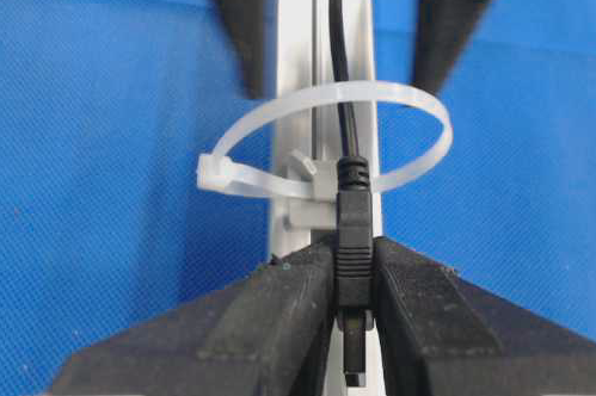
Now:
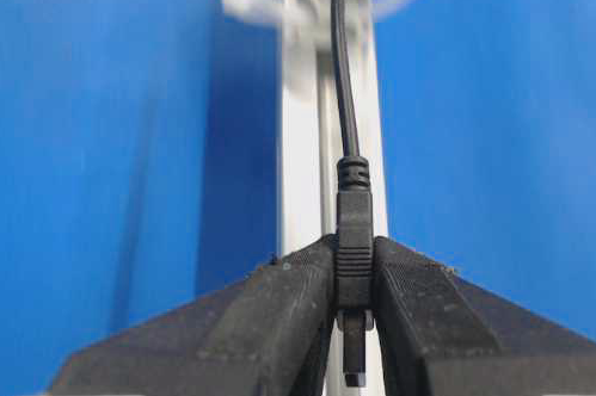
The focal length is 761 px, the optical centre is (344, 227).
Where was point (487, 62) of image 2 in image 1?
[520, 233]
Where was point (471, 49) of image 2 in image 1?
[500, 216]
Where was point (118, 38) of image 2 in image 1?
[77, 207]
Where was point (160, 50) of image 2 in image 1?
[127, 223]
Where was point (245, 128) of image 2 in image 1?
hidden
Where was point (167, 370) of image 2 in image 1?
on the gripper
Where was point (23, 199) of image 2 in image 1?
out of view
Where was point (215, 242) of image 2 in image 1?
out of view
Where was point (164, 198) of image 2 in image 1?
out of view
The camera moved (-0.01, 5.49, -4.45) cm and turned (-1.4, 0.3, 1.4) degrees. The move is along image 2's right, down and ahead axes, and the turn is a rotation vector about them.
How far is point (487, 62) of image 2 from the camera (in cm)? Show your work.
Same point in image 1: (520, 233)
Lens distortion: small
Without the rotation = (520, 233) rotated by (1.4, -0.3, -1.4) degrees = (516, 210)
Parallax in y = 210 − 62 = 148 px
Pixels from centre = 210 − 227 = -17 px
Depth = (focal length × move down − pixels from centre × move ahead) / parallax = (761 × 5.49 − (-17) × (-4.45)) / 148 = (4177.89 − 75.65) / 148 = 4102.24 / 148 = 27.7 cm
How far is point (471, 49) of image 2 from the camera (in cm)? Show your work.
Same point in image 1: (500, 216)
Lens distortion: small
Without the rotation = (500, 216) rotated by (1.4, -0.3, -1.4) degrees = (495, 194)
Parallax in y = 194 − 49 = 145 px
Pixels from centre = 194 − 227 = -33 px
Depth = (focal length × move down − pixels from centre × move ahead) / parallax = (761 × 5.49 − (-33) × (-4.45)) / 145 = (4177.89 − 146.85) / 145 = 4031.04 / 145 = 27.8 cm
